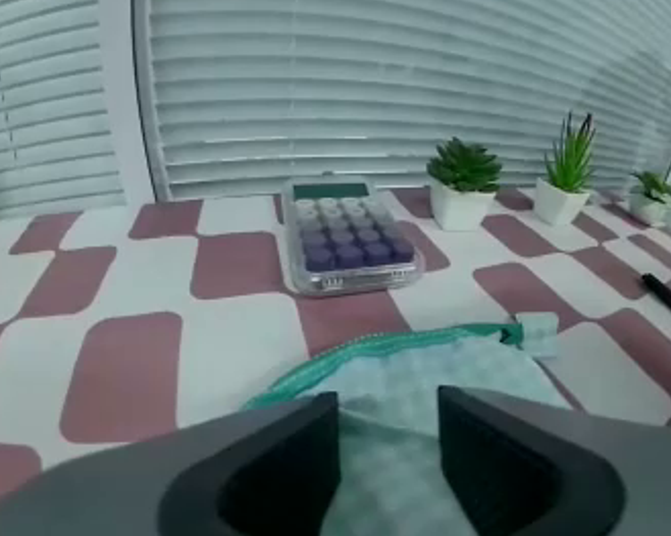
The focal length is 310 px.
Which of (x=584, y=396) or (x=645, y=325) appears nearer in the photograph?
(x=584, y=396)

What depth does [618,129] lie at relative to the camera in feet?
1.335

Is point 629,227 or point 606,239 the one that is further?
point 629,227

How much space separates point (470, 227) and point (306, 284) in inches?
7.10

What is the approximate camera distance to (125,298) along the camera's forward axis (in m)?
0.195

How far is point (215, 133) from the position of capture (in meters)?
0.304

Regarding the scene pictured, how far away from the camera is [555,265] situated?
24.6 centimetres

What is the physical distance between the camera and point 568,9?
0.267 metres

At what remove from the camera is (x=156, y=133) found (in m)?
0.283

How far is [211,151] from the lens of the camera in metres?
0.315

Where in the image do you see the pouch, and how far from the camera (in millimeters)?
(427, 357), 135 millimeters

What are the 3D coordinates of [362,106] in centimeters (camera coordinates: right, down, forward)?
(2.7, -18.3, 32.0)

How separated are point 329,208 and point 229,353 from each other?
0.139 meters

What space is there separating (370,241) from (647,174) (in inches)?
18.12

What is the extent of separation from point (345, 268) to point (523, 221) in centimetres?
24.8

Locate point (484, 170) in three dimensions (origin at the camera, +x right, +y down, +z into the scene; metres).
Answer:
(0.137, -0.090, 0.255)

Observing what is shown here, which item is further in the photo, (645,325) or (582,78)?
(582,78)

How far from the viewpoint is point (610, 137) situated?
41.6cm
